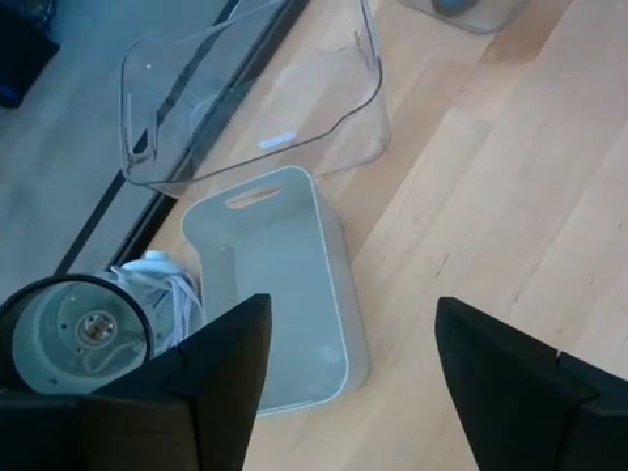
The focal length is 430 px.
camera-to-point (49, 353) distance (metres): 0.34
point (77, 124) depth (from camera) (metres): 2.13
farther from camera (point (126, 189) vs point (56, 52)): point (56, 52)
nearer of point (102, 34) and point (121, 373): point (121, 373)
